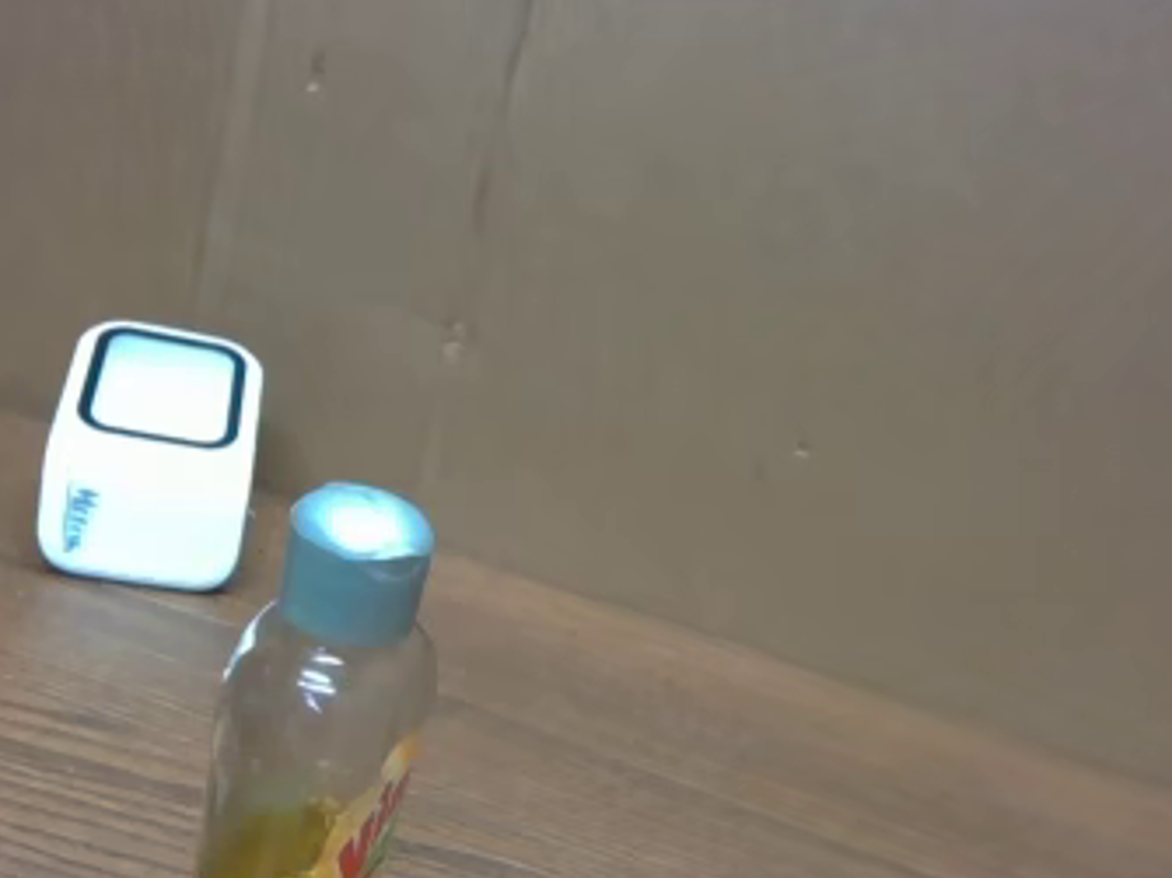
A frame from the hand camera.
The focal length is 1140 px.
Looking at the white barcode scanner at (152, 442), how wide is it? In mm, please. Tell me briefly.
The white barcode scanner at (152, 442) is roughly 87 mm across.

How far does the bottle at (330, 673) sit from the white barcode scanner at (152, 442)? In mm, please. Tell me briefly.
distance from the white barcode scanner at (152, 442) to the bottle at (330, 673) is roughly 312 mm

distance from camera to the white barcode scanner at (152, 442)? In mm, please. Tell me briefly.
The camera is separated from the white barcode scanner at (152, 442) by 512 mm.

